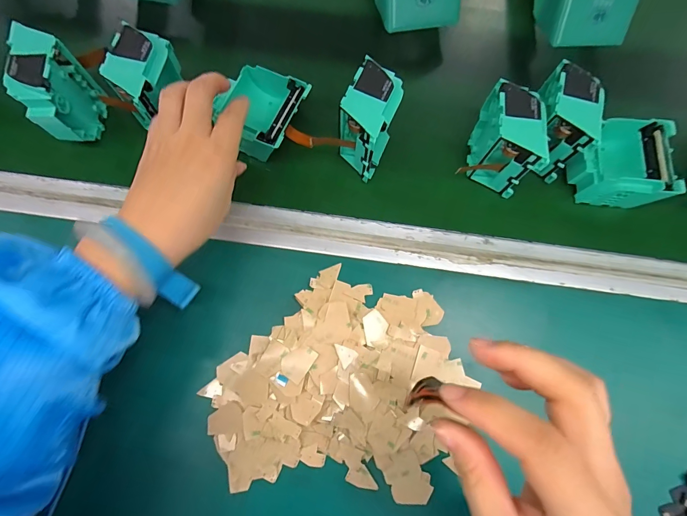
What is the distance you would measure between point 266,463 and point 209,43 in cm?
41.8

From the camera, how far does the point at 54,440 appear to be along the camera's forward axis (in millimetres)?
209

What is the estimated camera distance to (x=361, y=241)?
330 millimetres

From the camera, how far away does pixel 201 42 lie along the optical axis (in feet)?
1.28

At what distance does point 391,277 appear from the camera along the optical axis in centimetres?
32.4

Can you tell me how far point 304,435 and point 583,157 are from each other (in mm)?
347

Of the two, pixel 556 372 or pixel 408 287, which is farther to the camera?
pixel 408 287

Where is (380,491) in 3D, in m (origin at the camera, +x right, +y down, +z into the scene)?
(0.029, 0.183, 0.282)

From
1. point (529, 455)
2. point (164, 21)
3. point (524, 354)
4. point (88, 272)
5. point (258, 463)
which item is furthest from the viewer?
point (164, 21)

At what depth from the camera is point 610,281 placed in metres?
0.33

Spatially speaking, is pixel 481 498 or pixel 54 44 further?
pixel 54 44

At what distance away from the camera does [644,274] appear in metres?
0.33

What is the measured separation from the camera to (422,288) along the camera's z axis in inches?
12.63

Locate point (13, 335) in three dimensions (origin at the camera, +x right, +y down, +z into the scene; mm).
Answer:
(-167, 39, 182)

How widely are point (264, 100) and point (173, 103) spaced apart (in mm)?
121

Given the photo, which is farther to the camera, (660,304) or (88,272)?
(660,304)

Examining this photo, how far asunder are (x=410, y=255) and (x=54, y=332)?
0.847ft

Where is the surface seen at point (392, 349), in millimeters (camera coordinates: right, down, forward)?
(40, 76, 298)

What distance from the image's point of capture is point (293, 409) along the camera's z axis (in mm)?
285

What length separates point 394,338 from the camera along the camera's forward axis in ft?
0.99

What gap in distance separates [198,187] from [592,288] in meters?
0.34

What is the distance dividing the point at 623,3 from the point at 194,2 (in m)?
0.44

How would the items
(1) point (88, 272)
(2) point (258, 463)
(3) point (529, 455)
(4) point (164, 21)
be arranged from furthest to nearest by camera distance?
1. (4) point (164, 21)
2. (2) point (258, 463)
3. (1) point (88, 272)
4. (3) point (529, 455)
